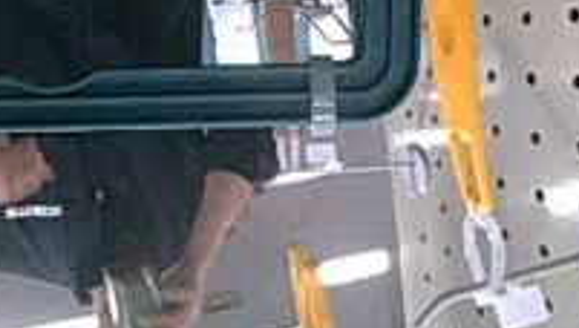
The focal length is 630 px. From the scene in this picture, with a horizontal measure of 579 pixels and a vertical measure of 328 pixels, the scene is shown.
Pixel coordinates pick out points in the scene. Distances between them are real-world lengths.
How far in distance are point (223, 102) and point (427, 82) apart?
0.307 m

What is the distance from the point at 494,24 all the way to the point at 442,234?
148 mm

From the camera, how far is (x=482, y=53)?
335 mm

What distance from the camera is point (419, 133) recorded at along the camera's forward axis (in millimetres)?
412

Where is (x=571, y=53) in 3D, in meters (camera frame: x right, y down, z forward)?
(0.120, -0.048, 0.279)

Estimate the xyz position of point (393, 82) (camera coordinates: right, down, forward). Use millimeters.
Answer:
(15, -13, 96)

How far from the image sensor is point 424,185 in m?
0.417

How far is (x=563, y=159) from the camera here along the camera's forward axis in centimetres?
29.9

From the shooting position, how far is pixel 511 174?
0.336m

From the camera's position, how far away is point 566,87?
28.8 cm

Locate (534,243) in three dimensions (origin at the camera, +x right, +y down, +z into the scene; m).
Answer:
(0.121, 0.039, 0.331)

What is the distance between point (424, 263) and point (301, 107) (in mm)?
365

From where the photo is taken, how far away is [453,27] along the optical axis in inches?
8.53

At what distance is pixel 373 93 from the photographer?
0.098 m

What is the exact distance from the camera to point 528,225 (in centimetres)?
33.3
